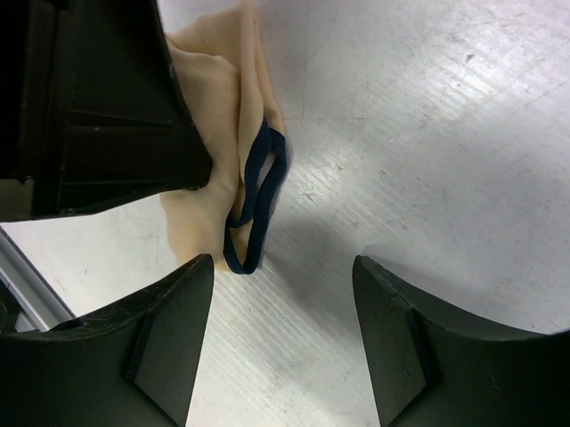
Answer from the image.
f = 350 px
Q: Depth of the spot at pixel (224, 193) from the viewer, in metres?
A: About 0.159 metres
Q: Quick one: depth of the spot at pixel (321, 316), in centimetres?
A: About 16.5 centimetres
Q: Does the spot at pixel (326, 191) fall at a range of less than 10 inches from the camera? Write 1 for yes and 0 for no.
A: 1
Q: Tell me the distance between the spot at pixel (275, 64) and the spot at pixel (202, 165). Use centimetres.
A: About 5.4 centimetres
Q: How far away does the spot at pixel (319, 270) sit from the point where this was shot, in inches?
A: About 6.3 inches
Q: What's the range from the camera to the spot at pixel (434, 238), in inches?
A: About 5.4 inches
